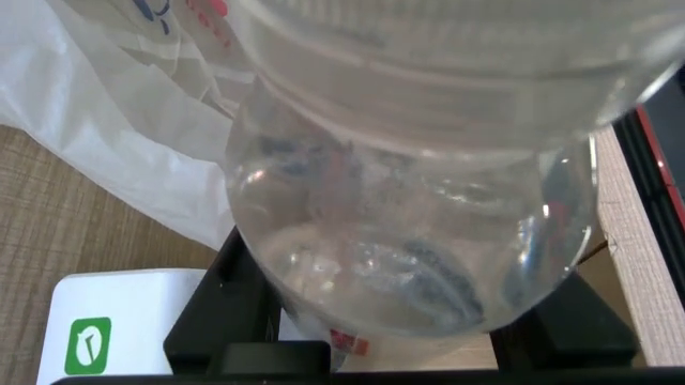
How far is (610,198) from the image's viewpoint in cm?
27.3

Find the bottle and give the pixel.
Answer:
(419, 214)

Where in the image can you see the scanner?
(117, 332)
